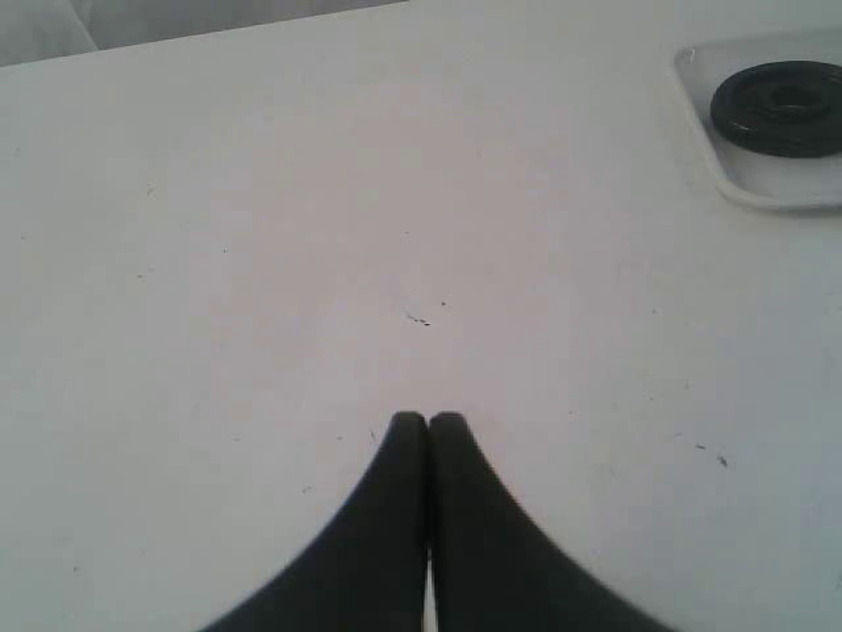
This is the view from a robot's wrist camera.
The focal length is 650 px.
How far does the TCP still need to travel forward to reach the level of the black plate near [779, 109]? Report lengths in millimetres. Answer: 305
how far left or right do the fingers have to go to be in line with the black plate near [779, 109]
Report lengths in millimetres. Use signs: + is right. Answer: +215
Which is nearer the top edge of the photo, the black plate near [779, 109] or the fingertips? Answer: the black plate near [779, 109]
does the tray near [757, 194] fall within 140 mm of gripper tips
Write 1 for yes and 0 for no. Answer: 0
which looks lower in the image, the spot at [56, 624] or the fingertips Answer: the spot at [56, 624]
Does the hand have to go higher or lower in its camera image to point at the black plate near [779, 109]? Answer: up
